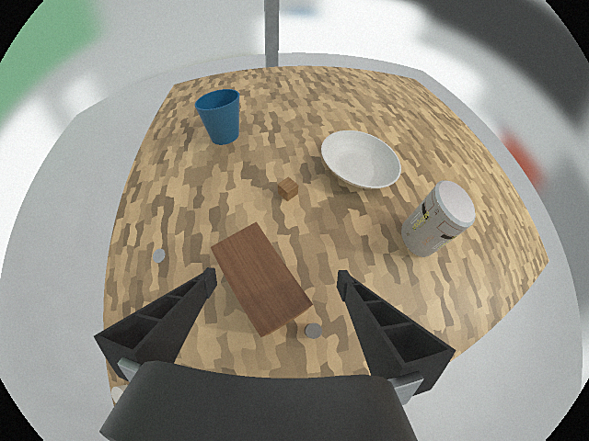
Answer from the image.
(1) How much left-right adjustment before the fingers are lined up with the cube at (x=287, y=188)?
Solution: It's 10 mm to the right.
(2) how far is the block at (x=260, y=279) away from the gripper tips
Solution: About 19 mm from the block at (x=260, y=279).
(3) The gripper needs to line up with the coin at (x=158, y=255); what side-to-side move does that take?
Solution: My estimate is 191 mm to the left.
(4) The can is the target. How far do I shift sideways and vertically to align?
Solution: That's 197 mm to the right and 43 mm up.
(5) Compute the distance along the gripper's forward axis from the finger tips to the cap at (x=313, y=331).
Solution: Roughly 25 mm ahead of the tips.
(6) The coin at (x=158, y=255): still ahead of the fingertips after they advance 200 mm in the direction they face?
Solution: No
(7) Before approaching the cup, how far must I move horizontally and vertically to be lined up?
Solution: I'd say 114 mm to the left and 201 mm up.
